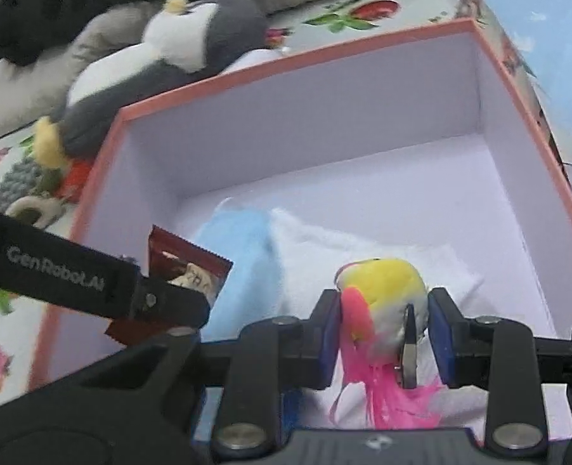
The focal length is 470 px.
More than 77cm between the camera and the point at (389, 211)?
A) No
B) Yes
Answer:
A
At what distance from the camera does the point at (275, 104) appear?
A) 23.5cm
B) 37.9cm
Answer:
B
Farther one, the point at (380, 193) or the point at (184, 377)?
A) the point at (380, 193)
B) the point at (184, 377)
Answer:
A
quick check: the point at (316, 66) or the point at (172, 354) closer to cam?
A) the point at (172, 354)
B) the point at (316, 66)
Answer:
A
So how far is the point at (172, 354) from the point at (320, 341)?
A) 3.3cm
B) 7.1cm
C) 1.6cm
D) 0.7cm
Answer:
A
I need the actual distance from the point at (184, 377) to the point at (275, 104), not the on-screen one.
A) 32.5cm
B) 47.6cm
Answer:
A
Determine whether the point at (320, 341) is positioned at a distance of less than 8cm from the camera.
A) No
B) Yes
Answer:
A
Compute the norm of the vector from the point at (380, 193) to the point at (389, 211). Report lengths in centimeters.
Answer:
2.2cm
